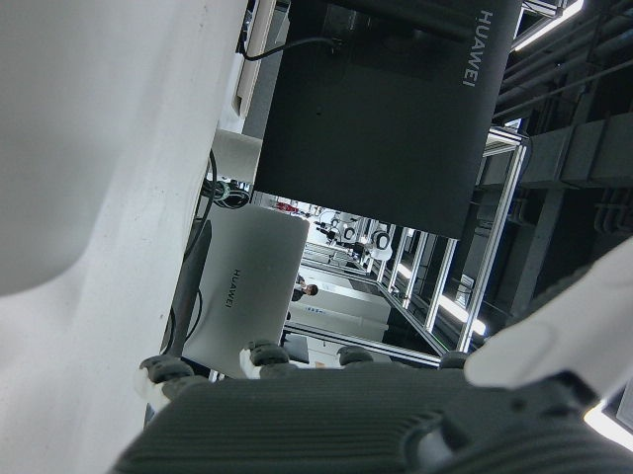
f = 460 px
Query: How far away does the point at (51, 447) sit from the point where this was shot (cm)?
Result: ~26.1 centimeters
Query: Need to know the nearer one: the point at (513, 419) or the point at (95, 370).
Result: the point at (513, 419)
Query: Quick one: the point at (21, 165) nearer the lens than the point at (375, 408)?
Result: nope
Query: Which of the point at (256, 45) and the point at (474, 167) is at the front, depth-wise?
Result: the point at (474, 167)
